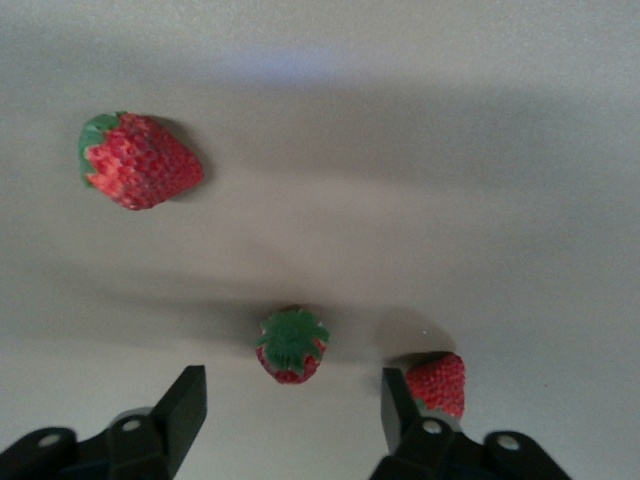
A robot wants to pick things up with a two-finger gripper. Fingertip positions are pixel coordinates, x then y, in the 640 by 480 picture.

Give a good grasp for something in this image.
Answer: [[91, 77], [198, 216]]

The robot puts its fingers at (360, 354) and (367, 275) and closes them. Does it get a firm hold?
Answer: No

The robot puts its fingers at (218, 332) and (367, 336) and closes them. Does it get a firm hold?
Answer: Yes

